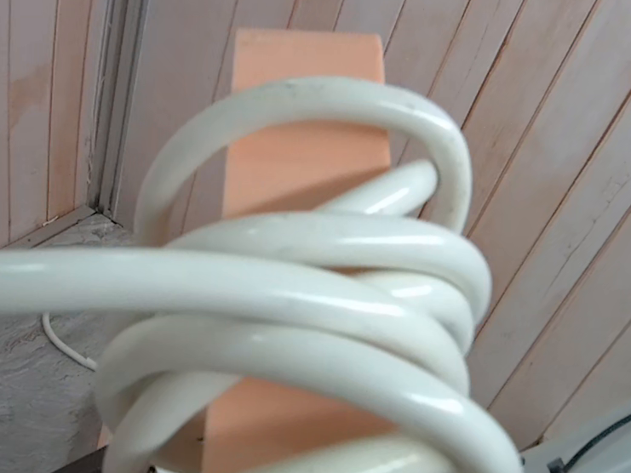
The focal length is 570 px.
Checking: how far is the surface at (x=80, y=122) from my camera right now (cm)? No need to be exact. Format: JSON
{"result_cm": 77}
Which is the more distant of the surface at (x=118, y=100) and the surface at (x=323, y=401)? Format: JSON
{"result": "surface at (x=118, y=100)"}
Compute the depth difference, the surface at (x=532, y=59) minus the surface at (x=354, y=236). [cm] No need to be exact. Format: JSON
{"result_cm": 55}
For this image, determine the depth of the surface at (x=249, y=241). [cm] No need to be exact. Format: JSON
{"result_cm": 8}
Distance, the surface at (x=3, y=22) to the surface at (x=323, y=401) (cm)? No need to be exact. Format: JSON
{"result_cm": 66}
Between the surface at (x=118, y=100) and the surface at (x=354, y=236), what's the distance (cm)? No need to be exact. Format: JSON
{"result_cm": 77}
how far away is the surface at (x=3, y=22) from the camera in this shot
[cm] No need to be exact. Format: JSON
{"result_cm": 60}
